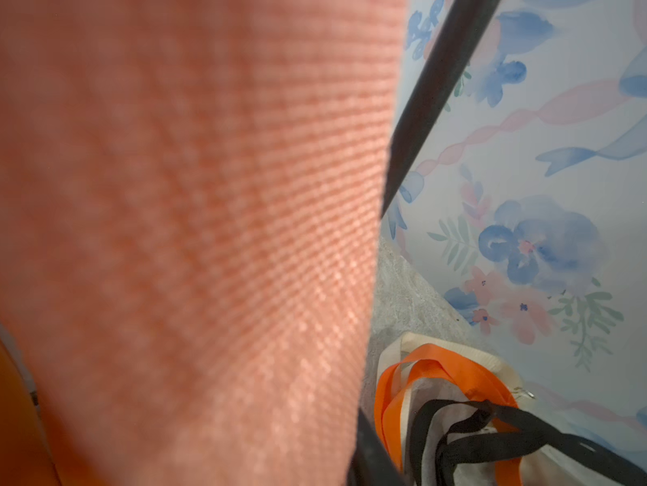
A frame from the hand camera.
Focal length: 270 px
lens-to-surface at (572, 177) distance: 41 cm
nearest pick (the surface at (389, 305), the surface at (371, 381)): the surface at (371, 381)
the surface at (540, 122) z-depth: 42 cm
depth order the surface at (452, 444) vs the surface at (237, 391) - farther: the surface at (452, 444)
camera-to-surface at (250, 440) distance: 9 cm
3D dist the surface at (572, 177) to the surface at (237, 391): 51 cm
